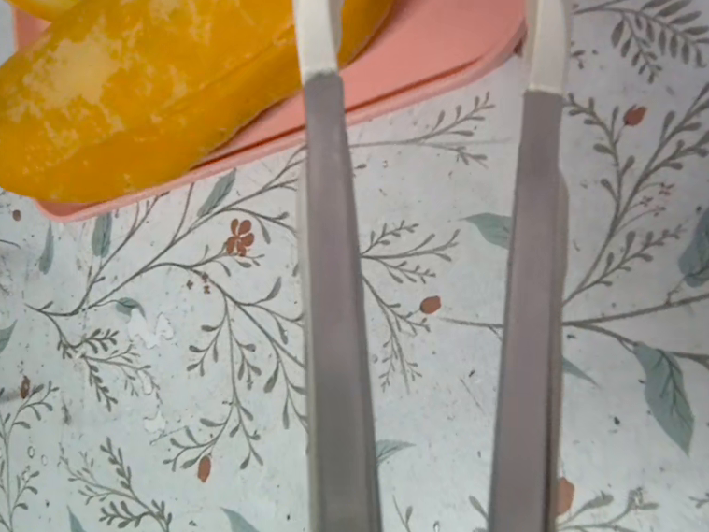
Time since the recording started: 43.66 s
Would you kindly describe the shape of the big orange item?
It is long, with a rounded end.
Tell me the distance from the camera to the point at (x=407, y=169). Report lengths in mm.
Estimated at 220 mm.
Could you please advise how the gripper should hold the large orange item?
Gently, across its narrower width.
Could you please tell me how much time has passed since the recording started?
43.66 seconds have passed since the recording started.
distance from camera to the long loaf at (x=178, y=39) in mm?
I'd estimate 209 mm.
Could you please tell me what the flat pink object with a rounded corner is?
It looks like a pink tray or board.
